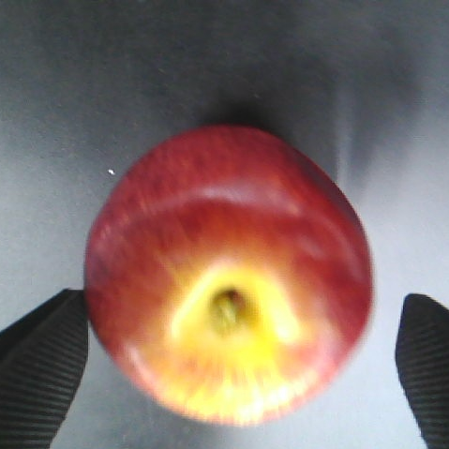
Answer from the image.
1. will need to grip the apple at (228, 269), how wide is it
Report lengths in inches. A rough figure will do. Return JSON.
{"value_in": 3}
